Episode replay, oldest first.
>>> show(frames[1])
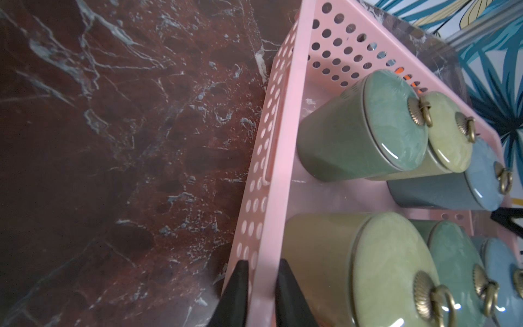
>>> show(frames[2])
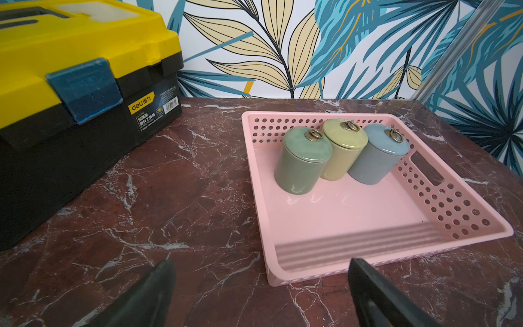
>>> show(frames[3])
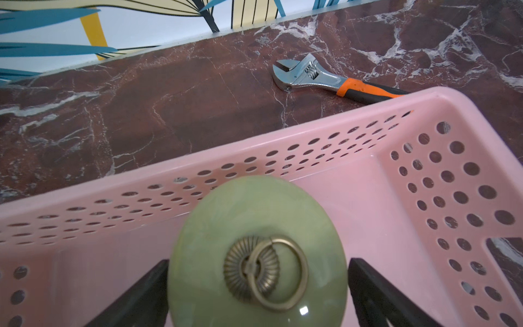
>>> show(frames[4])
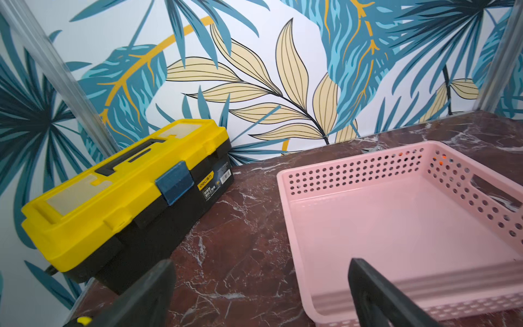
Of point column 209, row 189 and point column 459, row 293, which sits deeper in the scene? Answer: Point column 209, row 189, it's more distant.
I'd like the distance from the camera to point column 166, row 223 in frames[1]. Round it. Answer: 0.14 m.
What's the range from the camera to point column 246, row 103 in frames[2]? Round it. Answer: That's 0.51 m.
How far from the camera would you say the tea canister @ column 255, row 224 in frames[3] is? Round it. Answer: Depth: 0.08 m.
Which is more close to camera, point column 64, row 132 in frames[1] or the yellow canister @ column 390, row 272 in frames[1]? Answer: The nearer one is the yellow canister @ column 390, row 272 in frames[1].
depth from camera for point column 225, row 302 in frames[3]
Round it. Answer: Estimated at 0.07 m.
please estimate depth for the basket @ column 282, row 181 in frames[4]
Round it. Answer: It's about 0.37 m away.
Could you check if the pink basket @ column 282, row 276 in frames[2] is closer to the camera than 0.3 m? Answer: Yes
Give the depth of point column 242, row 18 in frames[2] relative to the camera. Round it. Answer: It's 0.43 m away.
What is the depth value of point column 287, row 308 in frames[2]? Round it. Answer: The camera is 0.22 m from point column 287, row 308 in frames[2].
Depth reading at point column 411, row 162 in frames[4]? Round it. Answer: 0.40 m or so.
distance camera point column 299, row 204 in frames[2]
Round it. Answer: It's about 0.32 m away.
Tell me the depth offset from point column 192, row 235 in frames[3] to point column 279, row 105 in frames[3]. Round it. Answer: Roughly 0.14 m farther from the camera.
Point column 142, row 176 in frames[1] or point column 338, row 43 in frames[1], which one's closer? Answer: Point column 142, row 176 in frames[1].
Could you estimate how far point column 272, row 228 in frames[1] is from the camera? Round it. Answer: Maybe 0.08 m.
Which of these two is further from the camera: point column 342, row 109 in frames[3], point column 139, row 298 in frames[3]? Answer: It would be point column 342, row 109 in frames[3].
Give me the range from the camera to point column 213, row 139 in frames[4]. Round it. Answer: 0.43 m from the camera.
